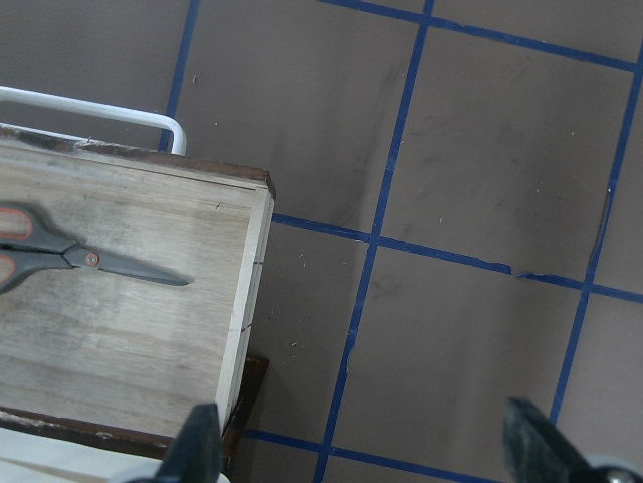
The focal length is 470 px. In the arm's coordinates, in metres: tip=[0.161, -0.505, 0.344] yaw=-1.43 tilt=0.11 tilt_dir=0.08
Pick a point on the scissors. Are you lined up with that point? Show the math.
Scissors: pixel (30, 249)
Going straight down, the gripper lands at: (336, 299)
Offset right in the image ≈ -0.254 m
Offset up in the image ≈ 0.061 m
Image right, in the arm's axes = (cos(yaw), sin(yaw)) = (cos(-1.43), sin(-1.43)) = (0.140, -0.990)
Image up, in the arm's axes = (-sin(yaw), cos(yaw)) = (0.990, 0.140)
Move = offset right · image right + offset up · image up = -0.254 · (0.140, -0.990) + 0.061 · (0.990, 0.140) = (0.025, 0.260) m
Goal = tip + move = (0.161, -0.505) + (0.025, 0.260) = (0.186, -0.245) m
Distance to move = √(0.025² + 0.260²) = 0.261 m
Lined up (within 0.02 m)? 0.261 ≥ 0.02, so no
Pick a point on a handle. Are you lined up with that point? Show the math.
Handle: pixel (12, 95)
Going straight down, the gripper lands at: (336, 299)
Offset right in the image ≈ -0.252 m
Offset up in the image ≈ 0.181 m
Image right, in the arm's axes = (cos(yaw), sin(yaw)) = (cos(-1.43), sin(-1.43)) = (0.140, -0.990)
Image up, in the arm's axes = (-sin(yaw), cos(yaw)) = (0.990, 0.140)
Move = offset right · image right + offset up · image up = -0.252 · (0.140, -0.990) + 0.181 · (0.990, 0.140) = (0.144, 0.275) m
Goal = tip + move = (0.161, -0.505) + (0.144, 0.275) = (0.305, -0.230) m
Distance to move = √(0.144² + 0.275²) = 0.310 m
Lined up (within 0.02 m)? 0.310 ≥ 0.02, so no
